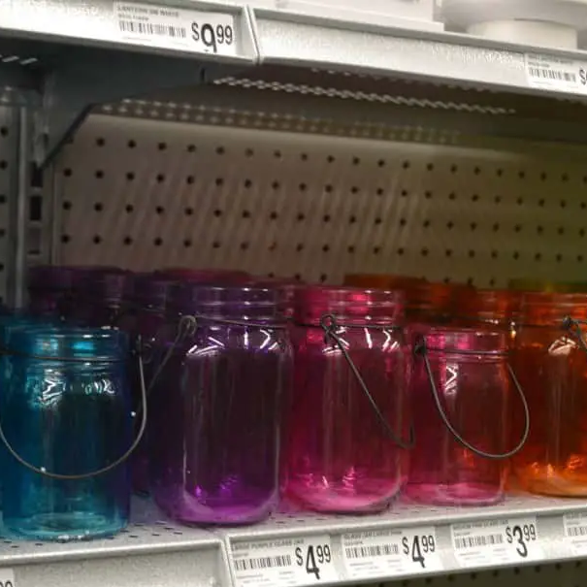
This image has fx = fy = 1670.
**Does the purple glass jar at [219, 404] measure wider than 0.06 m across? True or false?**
true

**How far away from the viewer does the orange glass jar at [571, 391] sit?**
1.33 m

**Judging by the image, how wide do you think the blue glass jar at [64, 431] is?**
0.09 m

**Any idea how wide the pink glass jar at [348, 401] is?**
0.09 m

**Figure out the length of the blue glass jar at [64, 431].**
0.14 m

